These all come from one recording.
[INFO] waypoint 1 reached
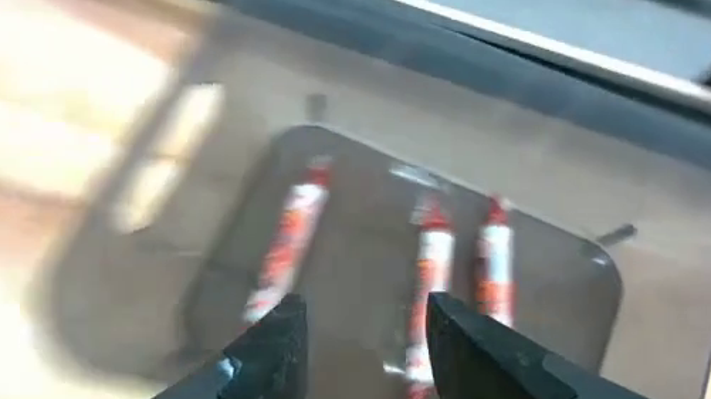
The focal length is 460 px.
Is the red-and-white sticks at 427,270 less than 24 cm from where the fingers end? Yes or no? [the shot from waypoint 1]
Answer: yes
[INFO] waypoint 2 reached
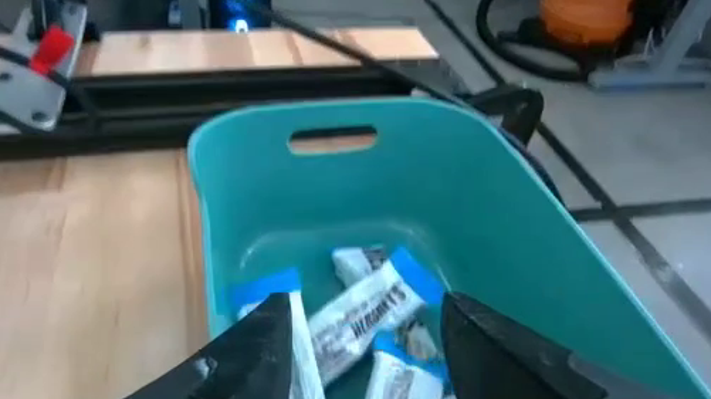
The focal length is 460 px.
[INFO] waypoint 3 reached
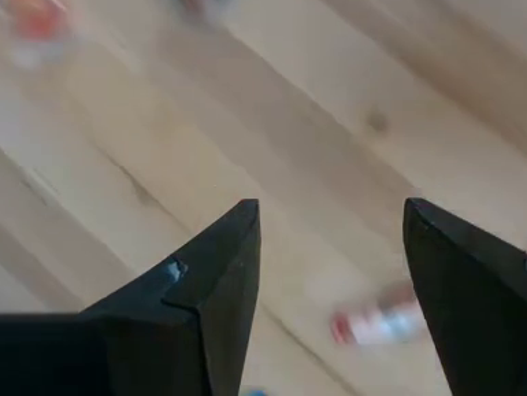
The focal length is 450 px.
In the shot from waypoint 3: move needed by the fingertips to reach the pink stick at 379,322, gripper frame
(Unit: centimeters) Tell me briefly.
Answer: Looks like 2 cm right, 8 cm down and 5 cm forward.
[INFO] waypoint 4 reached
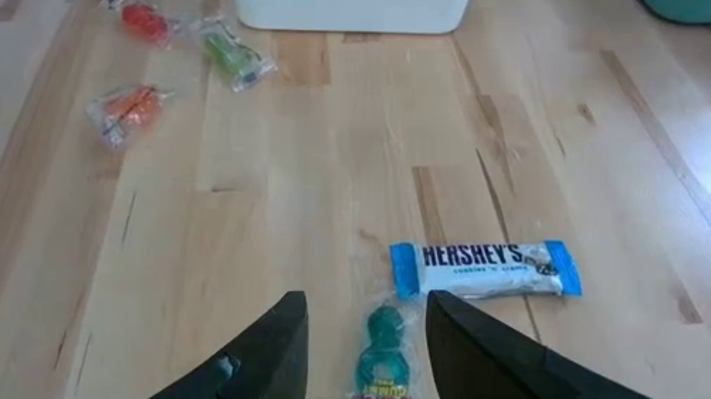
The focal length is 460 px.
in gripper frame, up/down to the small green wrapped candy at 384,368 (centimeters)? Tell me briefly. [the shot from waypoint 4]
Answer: Roughly 7 cm down.
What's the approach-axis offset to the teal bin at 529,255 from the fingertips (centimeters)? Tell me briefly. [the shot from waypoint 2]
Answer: About 9 cm, forward only.
